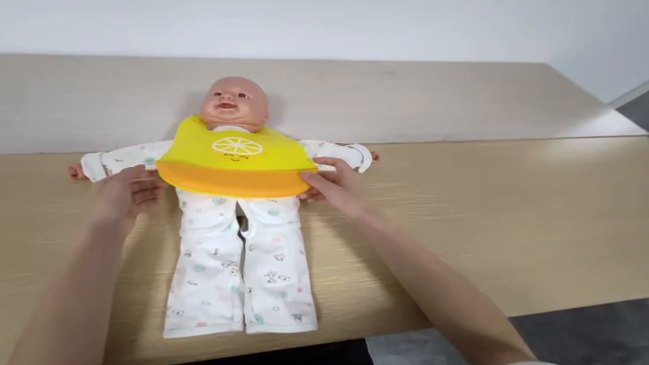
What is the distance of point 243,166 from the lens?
36.5 cm

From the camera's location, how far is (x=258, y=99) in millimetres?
450

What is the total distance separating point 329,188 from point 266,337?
24.7cm

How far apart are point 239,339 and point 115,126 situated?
0.518m

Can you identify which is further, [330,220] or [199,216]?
[330,220]

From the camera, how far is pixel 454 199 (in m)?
0.504

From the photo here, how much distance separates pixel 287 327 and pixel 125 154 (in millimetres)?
392

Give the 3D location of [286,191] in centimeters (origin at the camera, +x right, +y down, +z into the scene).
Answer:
(-5.4, 1.5, 36.9)

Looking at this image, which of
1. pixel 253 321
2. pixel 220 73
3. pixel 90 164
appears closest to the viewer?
pixel 253 321

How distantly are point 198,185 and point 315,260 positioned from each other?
211 mm

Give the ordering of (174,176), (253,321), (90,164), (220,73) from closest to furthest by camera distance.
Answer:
(253,321), (174,176), (90,164), (220,73)

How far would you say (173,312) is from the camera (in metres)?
0.290

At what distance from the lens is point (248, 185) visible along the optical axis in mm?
351

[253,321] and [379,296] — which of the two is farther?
[379,296]

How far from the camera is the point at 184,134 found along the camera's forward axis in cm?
41.7

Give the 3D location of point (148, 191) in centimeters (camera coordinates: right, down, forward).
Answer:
(-25.2, 1.6, 35.3)

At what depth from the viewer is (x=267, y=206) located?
1.134 ft

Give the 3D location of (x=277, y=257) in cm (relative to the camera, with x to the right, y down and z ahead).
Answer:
(-5.8, 11.9, 32.3)

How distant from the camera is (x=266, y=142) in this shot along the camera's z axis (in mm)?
428

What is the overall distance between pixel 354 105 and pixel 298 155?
11.61 inches

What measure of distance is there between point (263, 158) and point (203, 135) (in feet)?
0.397

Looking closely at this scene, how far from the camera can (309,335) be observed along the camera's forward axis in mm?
329

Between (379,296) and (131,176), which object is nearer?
(131,176)
